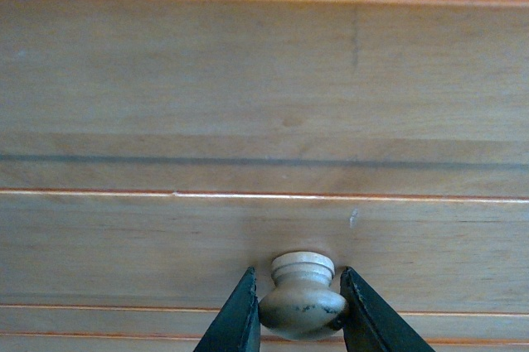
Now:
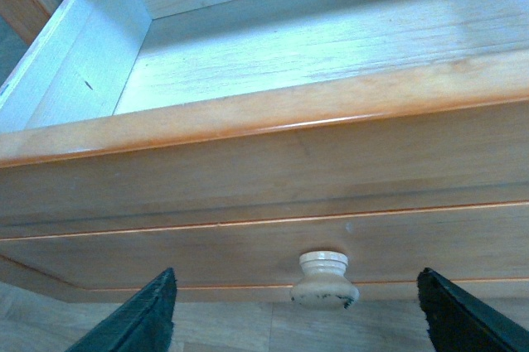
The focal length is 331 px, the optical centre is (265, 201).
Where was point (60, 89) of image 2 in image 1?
out of view
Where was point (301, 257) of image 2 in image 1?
moved
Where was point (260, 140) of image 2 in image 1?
moved
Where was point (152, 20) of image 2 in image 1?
out of view
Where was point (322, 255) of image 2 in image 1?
moved
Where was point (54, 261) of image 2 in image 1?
out of view
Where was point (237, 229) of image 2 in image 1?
moved
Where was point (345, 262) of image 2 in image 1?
moved
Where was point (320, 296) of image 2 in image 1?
moved
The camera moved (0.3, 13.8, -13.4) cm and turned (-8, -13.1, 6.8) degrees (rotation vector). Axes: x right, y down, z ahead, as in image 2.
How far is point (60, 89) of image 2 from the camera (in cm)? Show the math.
Same point in image 1: out of view, so can't triangulate
Depth by eye ≈ 21.5 cm
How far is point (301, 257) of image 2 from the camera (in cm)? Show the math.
Same point in image 1: it moved, so can't triangulate
Depth by eye ≈ 12.7 cm
